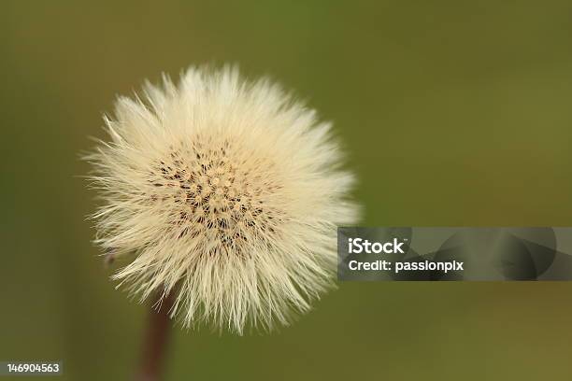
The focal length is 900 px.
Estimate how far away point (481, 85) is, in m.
0.141
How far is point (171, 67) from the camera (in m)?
0.138
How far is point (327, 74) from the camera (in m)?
0.142
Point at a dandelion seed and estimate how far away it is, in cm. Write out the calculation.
Location: (222, 198)
Edge pixels: (123, 97), (316, 297)
Span in the image = √((316 - 123)² + (297 - 97)²) = 278 px
Actual span ≈ 3.3 cm
Depth = focal length × actual span / span in the image = 900 × 3.3 / 278 = 10.7 cm
